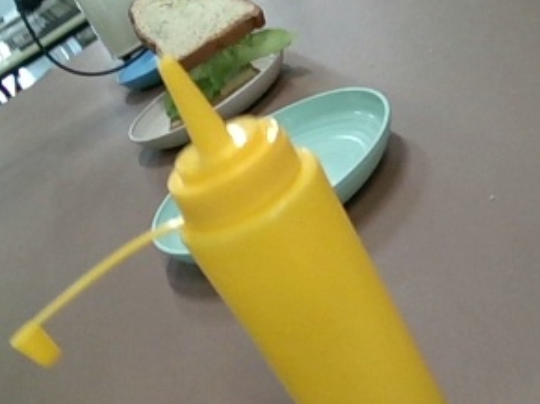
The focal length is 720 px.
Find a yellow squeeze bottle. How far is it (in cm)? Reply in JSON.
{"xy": [271, 234], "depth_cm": 19.8}
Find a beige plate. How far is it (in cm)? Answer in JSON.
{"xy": [151, 128], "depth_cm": 80.8}
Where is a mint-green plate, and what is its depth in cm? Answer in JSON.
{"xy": [340, 126], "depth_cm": 55.8}
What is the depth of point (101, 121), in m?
1.053
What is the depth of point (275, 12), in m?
1.043
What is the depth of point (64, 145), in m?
1.059
